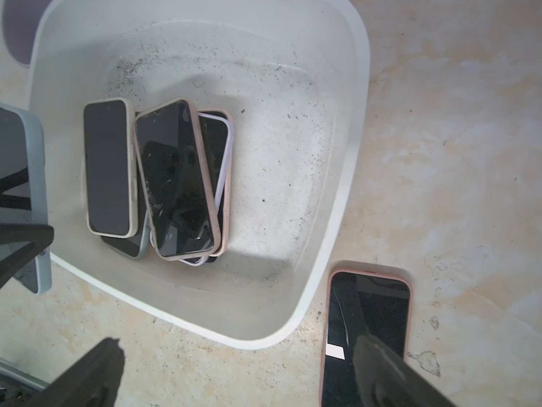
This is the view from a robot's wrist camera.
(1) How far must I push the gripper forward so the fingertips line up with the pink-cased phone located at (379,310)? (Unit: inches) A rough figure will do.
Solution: about 4 in
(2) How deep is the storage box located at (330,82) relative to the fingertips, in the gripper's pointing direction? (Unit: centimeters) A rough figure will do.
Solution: about 20 cm
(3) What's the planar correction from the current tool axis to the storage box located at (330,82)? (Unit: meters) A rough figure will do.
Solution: right by 0.09 m, up by 0.08 m
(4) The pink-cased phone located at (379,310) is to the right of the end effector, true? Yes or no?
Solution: yes
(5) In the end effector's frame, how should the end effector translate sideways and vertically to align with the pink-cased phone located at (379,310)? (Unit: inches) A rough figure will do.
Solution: right by 5 in, down by 4 in
